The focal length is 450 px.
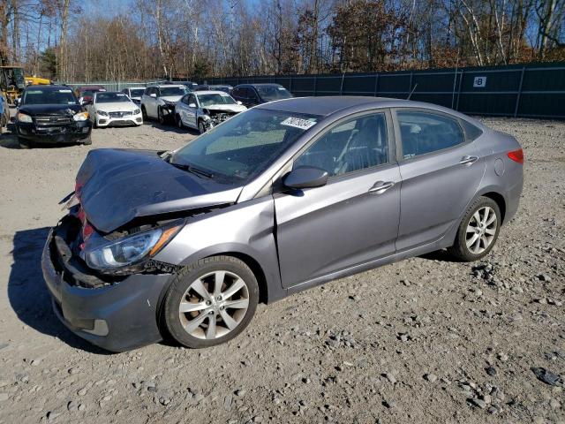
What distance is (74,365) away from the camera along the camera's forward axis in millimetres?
2971

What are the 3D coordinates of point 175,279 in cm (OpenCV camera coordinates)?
(-68, 43, 288)

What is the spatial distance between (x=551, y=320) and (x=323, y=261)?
1821 mm

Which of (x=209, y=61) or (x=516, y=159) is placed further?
(x=209, y=61)

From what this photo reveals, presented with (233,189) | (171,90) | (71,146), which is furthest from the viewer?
(171,90)

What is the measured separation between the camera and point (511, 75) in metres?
19.7

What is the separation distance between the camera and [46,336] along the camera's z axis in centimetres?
328

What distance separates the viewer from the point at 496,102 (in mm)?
20438

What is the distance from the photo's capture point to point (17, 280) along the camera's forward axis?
4.12m

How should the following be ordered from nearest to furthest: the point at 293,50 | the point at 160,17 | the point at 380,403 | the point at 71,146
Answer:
the point at 380,403 < the point at 71,146 < the point at 293,50 < the point at 160,17

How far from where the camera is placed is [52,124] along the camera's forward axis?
11.7m

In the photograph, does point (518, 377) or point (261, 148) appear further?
point (261, 148)

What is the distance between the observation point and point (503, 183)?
443cm

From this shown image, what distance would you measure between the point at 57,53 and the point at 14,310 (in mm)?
67575

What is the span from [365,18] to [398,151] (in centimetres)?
3798

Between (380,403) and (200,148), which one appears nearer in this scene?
(380,403)

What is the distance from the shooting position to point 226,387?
276 cm

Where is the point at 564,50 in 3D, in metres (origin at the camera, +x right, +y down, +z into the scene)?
(19.01, -10.86, 30.47)

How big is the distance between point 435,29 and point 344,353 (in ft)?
146

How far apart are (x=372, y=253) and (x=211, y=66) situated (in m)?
55.5

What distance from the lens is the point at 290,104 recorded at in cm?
418

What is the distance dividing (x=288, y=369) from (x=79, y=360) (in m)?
1.40

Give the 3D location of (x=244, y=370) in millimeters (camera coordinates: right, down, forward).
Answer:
(-248, 1024, 2922)
